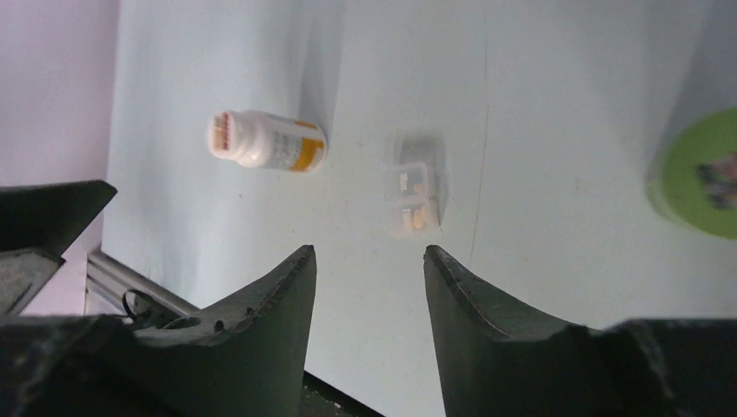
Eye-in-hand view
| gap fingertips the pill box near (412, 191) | 181 mm |
